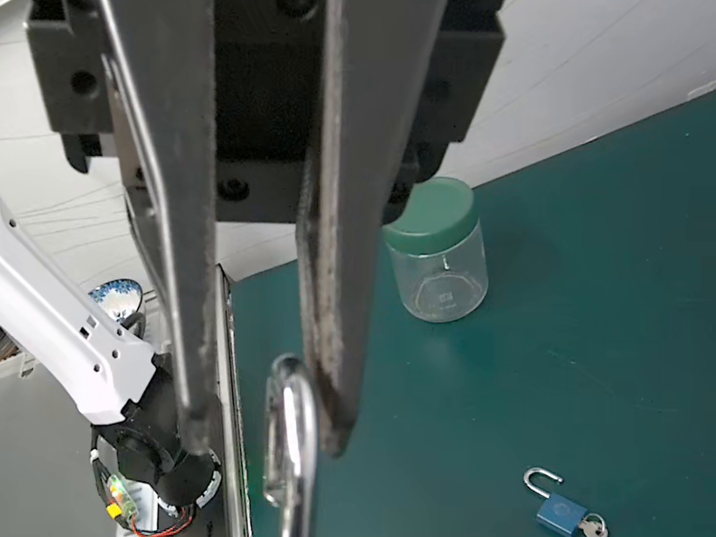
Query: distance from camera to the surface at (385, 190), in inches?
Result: 4.1 inches
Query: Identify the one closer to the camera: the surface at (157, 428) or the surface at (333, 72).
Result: the surface at (333, 72)
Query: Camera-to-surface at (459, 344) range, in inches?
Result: 23.6 inches
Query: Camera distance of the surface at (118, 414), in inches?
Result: 16.3 inches
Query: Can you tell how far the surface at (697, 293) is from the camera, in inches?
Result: 23.0 inches
